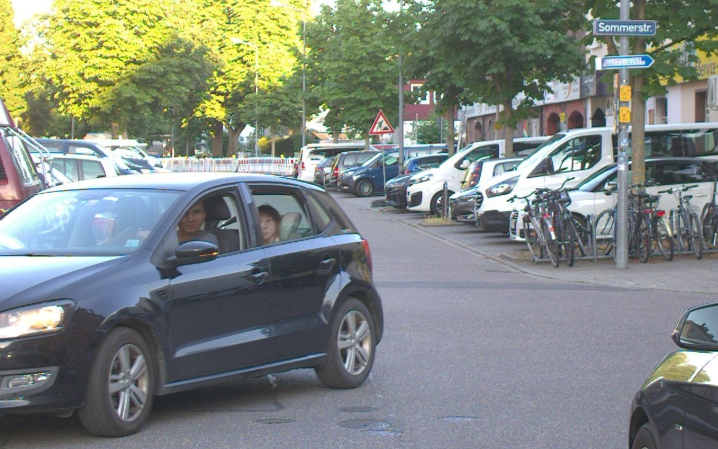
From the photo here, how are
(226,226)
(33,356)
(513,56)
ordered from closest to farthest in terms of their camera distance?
(33,356), (226,226), (513,56)

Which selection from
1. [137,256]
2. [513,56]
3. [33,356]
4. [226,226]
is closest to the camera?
[33,356]

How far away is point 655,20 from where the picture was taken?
29.0 m

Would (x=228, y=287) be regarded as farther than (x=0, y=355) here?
Yes

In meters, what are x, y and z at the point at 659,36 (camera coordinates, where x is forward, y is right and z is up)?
(25.28, 3.91, 2.43)

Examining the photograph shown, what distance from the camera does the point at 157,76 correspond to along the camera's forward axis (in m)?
74.2

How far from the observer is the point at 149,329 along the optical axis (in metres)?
10.6

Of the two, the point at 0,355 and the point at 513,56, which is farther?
the point at 513,56

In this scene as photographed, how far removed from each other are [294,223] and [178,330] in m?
1.85

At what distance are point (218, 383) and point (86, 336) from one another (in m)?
1.12

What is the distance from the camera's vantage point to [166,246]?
1107 cm

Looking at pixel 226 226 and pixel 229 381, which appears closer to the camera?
pixel 229 381

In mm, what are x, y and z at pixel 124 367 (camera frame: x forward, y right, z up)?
(10367, -1251, -760)

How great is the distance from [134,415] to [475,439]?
1819 millimetres

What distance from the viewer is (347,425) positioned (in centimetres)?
1093

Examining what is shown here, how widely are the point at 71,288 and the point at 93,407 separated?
648mm

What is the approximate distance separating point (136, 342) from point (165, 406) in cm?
43

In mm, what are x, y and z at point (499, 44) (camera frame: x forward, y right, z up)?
(44814, 3254, 4124)

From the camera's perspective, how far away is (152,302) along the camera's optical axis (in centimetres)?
1050

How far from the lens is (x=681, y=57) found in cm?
2867

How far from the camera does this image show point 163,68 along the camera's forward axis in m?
74.1

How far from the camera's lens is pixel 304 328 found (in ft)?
39.0

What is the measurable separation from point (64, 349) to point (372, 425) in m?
1.94
